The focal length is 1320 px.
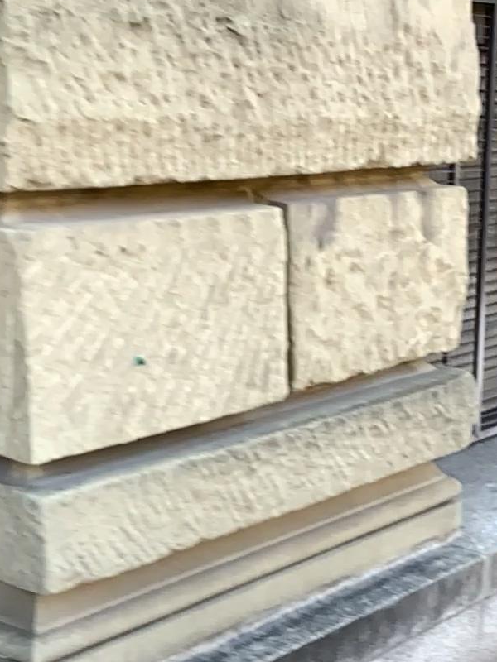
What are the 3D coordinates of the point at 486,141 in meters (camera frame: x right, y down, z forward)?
(0.87, -0.69, 4.87)

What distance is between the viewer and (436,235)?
3.59 metres

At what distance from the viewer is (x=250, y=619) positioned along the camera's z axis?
312 cm

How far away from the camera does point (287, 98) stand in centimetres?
298

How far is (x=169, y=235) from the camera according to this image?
2768 millimetres

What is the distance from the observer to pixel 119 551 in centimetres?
279

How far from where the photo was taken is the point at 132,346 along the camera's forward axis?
274 cm

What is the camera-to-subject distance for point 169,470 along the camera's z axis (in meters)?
2.84

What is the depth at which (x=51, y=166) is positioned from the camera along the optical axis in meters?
2.53

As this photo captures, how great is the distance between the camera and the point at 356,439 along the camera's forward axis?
3.32 m
